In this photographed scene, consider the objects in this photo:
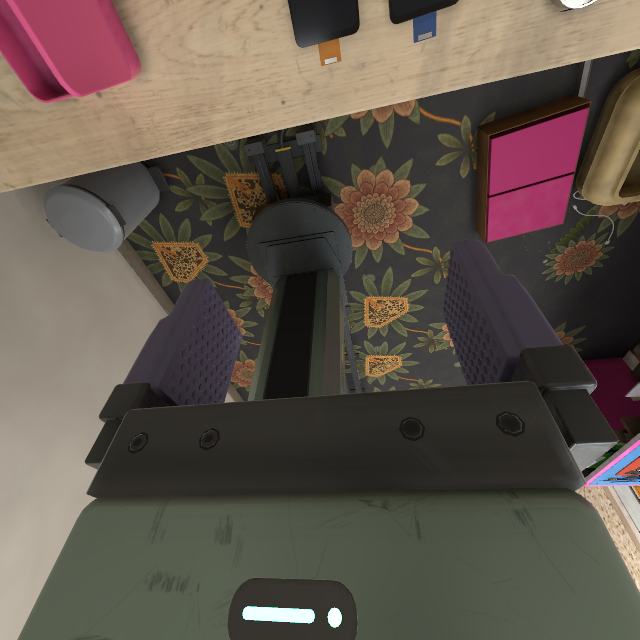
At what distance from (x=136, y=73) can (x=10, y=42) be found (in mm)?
132

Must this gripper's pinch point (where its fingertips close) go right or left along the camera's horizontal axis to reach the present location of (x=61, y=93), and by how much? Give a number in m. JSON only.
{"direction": "left", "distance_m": 0.328}

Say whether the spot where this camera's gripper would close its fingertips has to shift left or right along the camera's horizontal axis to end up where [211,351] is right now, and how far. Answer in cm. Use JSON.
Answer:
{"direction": "left", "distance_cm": 4.8}

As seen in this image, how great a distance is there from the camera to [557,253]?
4.839ft

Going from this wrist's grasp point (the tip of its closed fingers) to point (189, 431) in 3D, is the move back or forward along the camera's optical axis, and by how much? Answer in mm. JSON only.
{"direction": "back", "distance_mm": 62}

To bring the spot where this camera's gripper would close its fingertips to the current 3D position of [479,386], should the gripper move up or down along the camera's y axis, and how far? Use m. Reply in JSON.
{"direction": "down", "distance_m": 0.024}

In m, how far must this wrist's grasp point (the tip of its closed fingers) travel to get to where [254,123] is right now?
0.378

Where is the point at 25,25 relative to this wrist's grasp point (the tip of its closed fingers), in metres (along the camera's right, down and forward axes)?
(-0.214, -0.199, 0.085)

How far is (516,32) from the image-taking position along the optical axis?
1.082ft

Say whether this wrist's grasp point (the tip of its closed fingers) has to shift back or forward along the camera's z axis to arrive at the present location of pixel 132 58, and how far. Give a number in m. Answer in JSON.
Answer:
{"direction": "forward", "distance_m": 0.211}

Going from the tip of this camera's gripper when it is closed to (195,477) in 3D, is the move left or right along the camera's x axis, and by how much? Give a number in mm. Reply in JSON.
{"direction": "left", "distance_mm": 30}

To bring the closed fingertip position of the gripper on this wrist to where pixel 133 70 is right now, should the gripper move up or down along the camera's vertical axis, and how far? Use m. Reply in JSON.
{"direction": "up", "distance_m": 0.273}

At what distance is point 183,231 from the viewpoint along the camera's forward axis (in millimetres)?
1470

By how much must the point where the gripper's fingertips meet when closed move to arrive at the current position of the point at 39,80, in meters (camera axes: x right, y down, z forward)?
(-0.340, -0.276, 0.233)

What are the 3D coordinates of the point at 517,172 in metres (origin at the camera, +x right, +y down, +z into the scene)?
(0.720, -0.538, 1.109)

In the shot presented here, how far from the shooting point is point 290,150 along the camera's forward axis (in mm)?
1175

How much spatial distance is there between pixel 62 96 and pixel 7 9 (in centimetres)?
9.0

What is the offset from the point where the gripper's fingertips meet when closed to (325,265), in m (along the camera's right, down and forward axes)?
(0.019, -0.217, 1.140)

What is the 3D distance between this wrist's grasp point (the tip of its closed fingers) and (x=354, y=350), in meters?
1.956

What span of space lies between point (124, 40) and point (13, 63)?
0.421 ft
